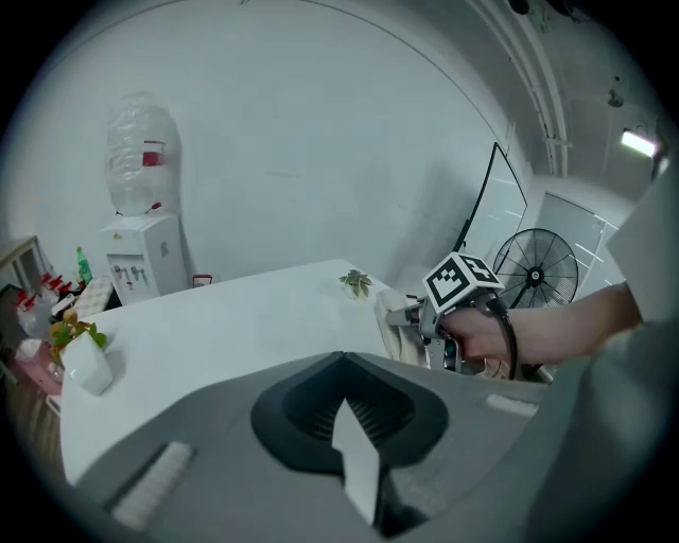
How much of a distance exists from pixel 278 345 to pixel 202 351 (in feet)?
0.462

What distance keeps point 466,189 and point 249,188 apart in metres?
1.536

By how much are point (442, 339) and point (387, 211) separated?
89.3 cm

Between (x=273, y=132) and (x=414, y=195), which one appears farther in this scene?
(x=414, y=195)

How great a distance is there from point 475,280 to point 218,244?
0.991 metres

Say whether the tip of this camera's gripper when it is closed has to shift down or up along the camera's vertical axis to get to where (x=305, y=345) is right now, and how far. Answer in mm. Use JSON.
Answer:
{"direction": "down", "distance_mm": 90}

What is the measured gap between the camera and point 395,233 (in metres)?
1.028

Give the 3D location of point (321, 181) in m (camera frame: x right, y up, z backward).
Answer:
(-0.090, 0.457, -0.742)

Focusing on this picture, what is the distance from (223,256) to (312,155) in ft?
2.284

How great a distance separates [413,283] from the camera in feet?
4.414

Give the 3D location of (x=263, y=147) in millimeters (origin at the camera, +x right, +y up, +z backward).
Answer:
(-346, 567, -579)

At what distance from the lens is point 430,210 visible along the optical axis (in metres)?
1.022

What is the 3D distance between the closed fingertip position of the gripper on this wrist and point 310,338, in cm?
22.8

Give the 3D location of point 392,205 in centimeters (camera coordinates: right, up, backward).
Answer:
(32.1, 41.4, -91.8)

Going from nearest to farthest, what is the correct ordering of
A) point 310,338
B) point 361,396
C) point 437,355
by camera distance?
point 361,396
point 437,355
point 310,338

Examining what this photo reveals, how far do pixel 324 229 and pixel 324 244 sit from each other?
0.088 meters

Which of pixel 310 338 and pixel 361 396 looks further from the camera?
pixel 310 338

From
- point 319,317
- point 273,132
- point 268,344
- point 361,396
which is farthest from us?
point 273,132

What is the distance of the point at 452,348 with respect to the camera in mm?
181

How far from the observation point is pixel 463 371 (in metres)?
0.162

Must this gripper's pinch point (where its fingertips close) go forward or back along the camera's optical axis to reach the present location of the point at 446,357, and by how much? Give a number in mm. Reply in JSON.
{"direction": "forward", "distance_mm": 70}

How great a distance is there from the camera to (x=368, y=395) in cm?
8.0

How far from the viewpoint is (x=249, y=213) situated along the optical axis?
70.8cm

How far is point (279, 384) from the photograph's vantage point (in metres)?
0.064

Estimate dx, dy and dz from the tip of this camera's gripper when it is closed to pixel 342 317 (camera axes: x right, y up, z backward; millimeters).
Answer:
(-2, -59, -278)

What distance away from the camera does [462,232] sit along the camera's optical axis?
84.4 cm

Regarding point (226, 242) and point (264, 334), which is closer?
point (264, 334)
